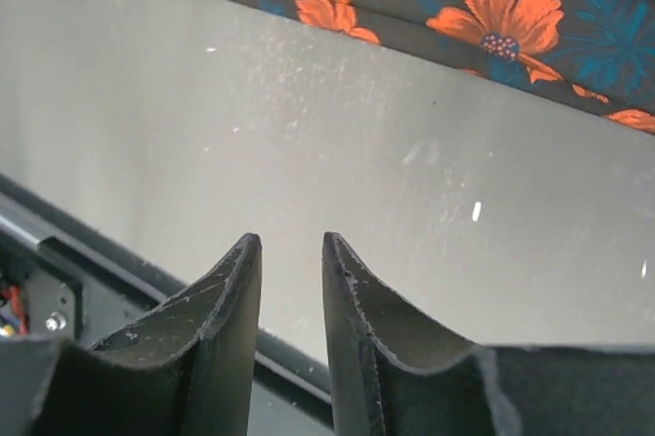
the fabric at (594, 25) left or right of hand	Right.
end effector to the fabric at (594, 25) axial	54 mm.
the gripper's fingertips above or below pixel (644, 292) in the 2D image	Above.
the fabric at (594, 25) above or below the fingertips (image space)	Above.
